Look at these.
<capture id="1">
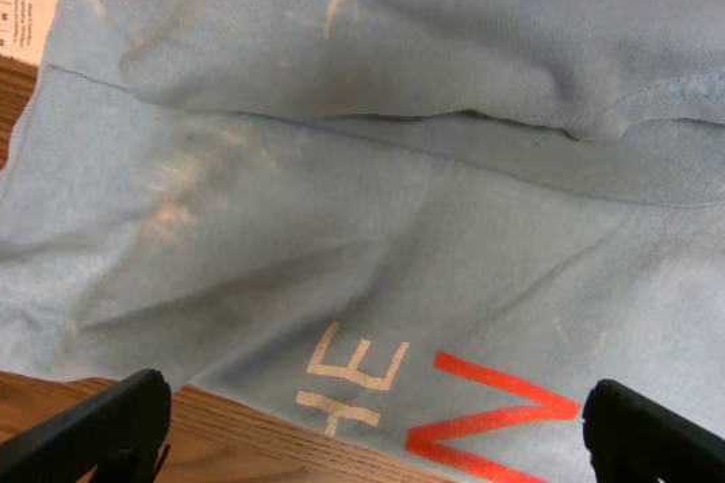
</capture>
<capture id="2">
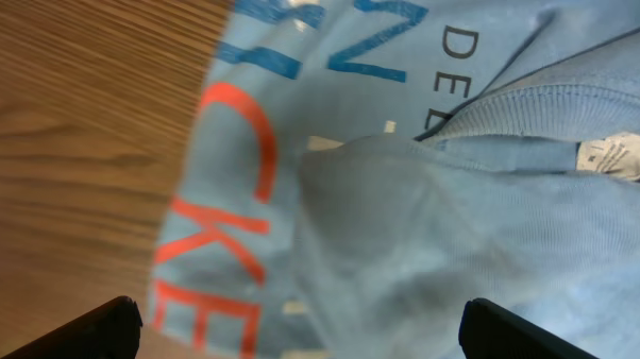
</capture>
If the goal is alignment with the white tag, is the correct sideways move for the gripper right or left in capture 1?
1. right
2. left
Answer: 2.
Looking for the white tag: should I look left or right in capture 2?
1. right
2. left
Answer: 1.
